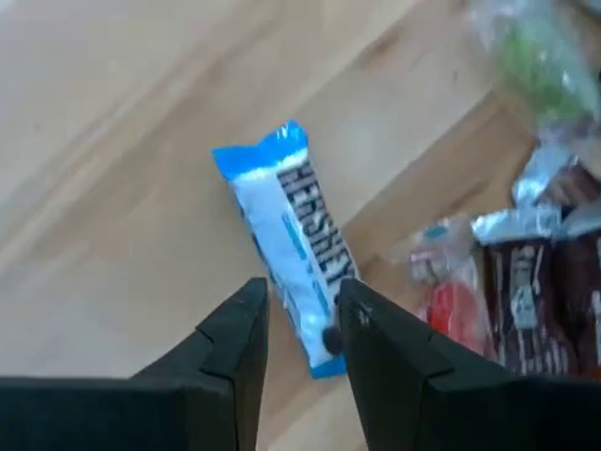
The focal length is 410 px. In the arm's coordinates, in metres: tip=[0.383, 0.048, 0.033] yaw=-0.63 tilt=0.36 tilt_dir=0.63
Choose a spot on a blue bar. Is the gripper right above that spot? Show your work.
Blue bar: at (297, 232)
Where the gripper would land: (291, 284)
Error right in the image: about 0.001 m
Error up in the image: about 0.017 m
Image right, in the arm's axes = (cos(yaw), sin(yaw)) = (cos(-0.63), sin(-0.63)) = (0.808, -0.589)
Image up, in the arm's axes = (-sin(yaw), cos(yaw)) = (0.589, 0.808)
Move = error right * image right + error up * image up = 0.001 * (0.808, -0.589) + 0.017 * (0.589, 0.808) = (0.011, 0.013) m
Goal = tip + move = (0.383, 0.048) + (0.011, 0.013) = (0.394, 0.061) m
Length of the move = sqrt(0.011^2 + 0.013^2) = 0.017 m
Lined up (within 0.02 m)? 0.017 < 0.02, so yes
